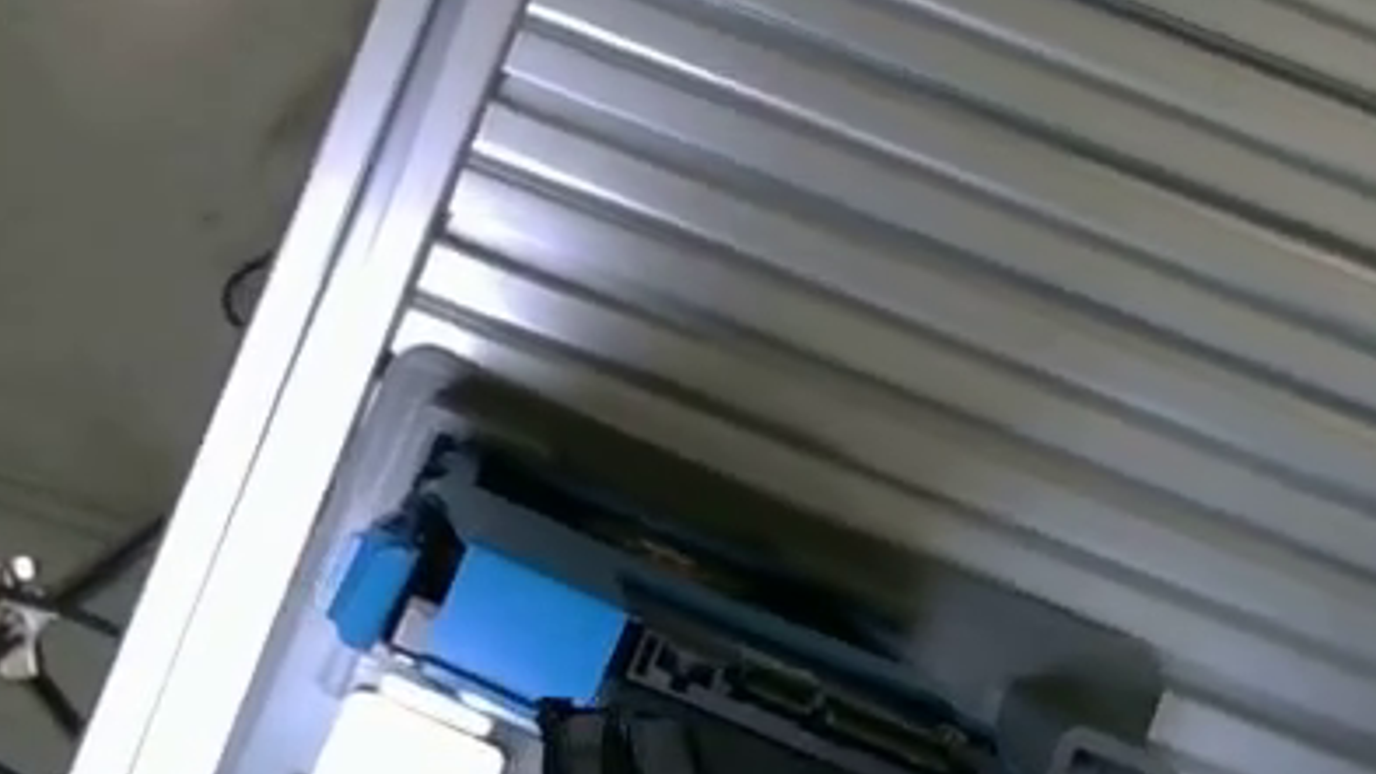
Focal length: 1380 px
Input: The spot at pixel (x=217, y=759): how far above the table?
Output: 0.000 meters
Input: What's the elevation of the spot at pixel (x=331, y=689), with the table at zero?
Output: 0.018 meters
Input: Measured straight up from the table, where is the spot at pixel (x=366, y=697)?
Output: 0.023 meters
